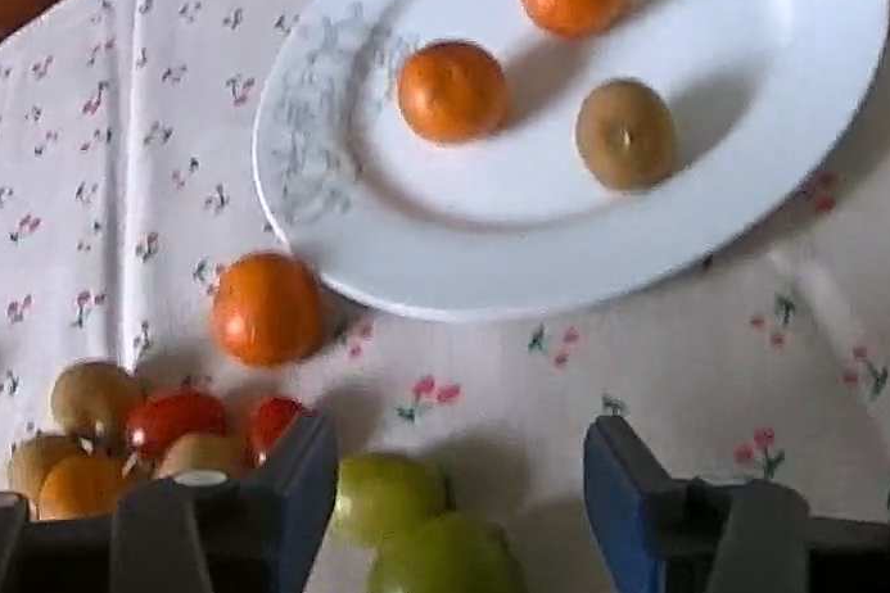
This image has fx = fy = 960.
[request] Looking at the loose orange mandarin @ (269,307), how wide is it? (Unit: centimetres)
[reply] ~3 centimetres
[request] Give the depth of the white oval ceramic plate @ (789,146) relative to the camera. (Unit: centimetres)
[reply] ~22 centimetres
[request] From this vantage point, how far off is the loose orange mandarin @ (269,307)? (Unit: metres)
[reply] ~0.25 metres
